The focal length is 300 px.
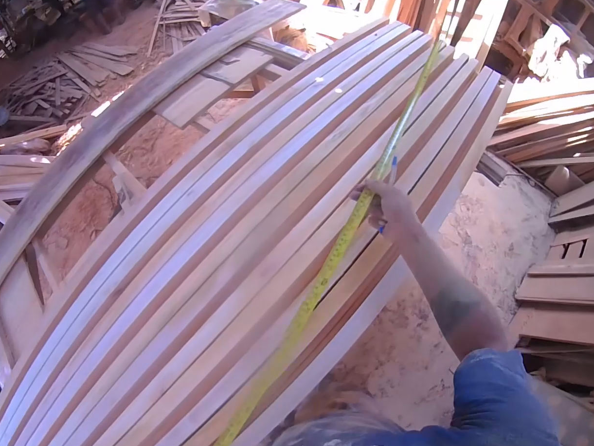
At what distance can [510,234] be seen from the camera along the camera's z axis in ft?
4.95

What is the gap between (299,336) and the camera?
0.47 meters

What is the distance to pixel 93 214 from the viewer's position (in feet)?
5.54

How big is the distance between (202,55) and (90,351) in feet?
3.52

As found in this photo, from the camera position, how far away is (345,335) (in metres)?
0.48

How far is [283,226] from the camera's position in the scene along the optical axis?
22.66 inches

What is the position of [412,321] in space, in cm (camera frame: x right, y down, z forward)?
(56.2, 45.6, 130.2)

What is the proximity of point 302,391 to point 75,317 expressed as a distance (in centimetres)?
53.0

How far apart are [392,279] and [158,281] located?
44.9 cm

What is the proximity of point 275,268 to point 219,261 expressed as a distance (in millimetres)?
111

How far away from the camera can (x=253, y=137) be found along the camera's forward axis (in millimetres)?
688

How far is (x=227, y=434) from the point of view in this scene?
0.35 meters

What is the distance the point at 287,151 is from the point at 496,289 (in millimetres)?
1443

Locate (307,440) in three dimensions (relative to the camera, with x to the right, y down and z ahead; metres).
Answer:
(0.021, 0.305, 0.343)

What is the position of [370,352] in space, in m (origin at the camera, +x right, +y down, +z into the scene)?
(0.365, 0.612, 1.311)

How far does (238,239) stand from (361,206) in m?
0.24

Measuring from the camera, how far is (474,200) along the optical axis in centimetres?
161.5

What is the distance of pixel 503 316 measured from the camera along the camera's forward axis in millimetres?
1326
